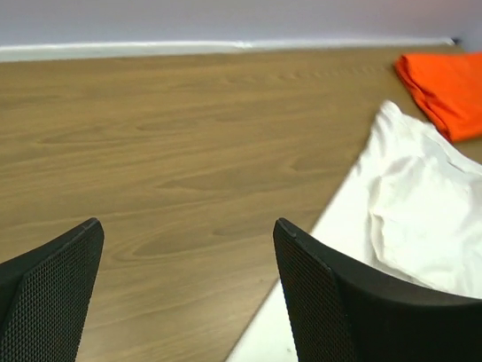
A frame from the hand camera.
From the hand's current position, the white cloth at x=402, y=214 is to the right.
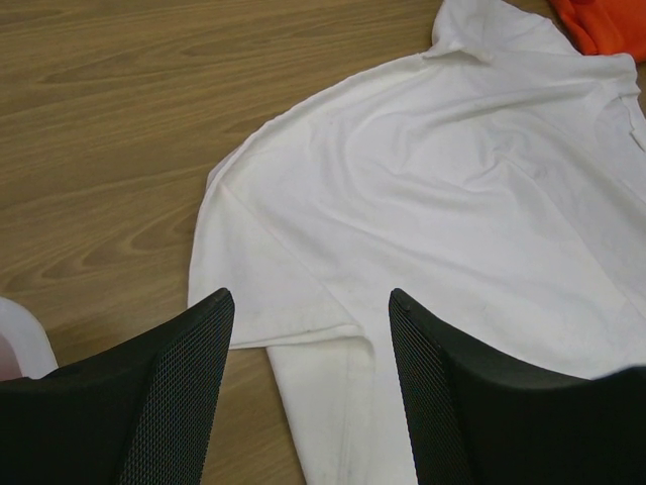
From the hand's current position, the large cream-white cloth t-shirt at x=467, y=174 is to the right.
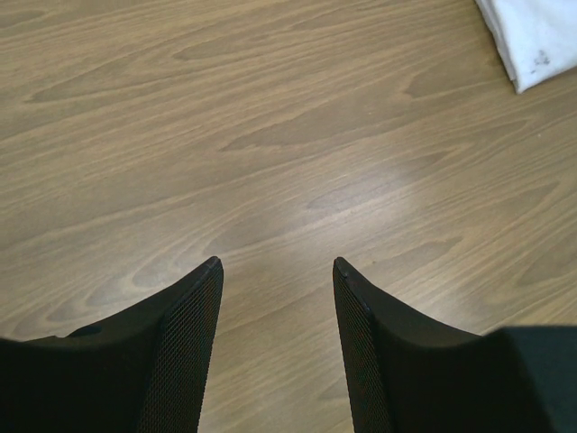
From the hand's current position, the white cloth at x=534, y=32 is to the right.
